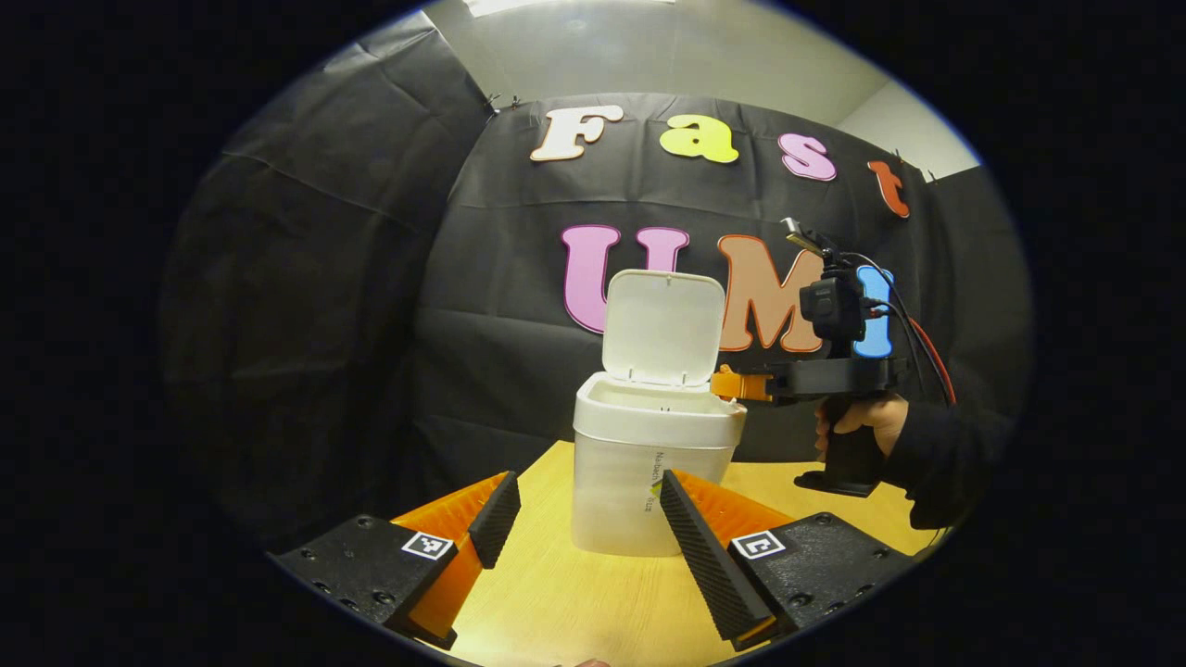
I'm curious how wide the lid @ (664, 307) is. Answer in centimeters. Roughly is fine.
19
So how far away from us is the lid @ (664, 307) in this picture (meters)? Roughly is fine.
0.45
